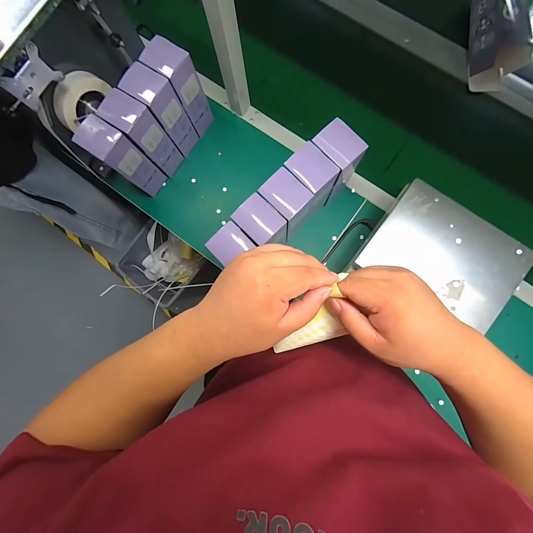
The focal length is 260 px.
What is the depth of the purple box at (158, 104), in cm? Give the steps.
Edge pixels: (128, 68), (198, 140)
Physical span ≈ 23.1 cm
Span in pixels = sqrt((198 - 128)^2 + (140 - 68)^2) = 100 px
Depth = focal length * physical span / span in pixels = 260 * 23.1 / 100 = 60.1 cm
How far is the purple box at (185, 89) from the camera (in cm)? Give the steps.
Edge pixels: (149, 40), (212, 121)
Physical span ≈ 23.6 cm
Span in pixels = sqrt((212 - 149)^2 + (121 - 40)^2) = 103 px
Depth = focal length * physical span / span in pixels = 260 * 23.6 / 103 = 59.6 cm
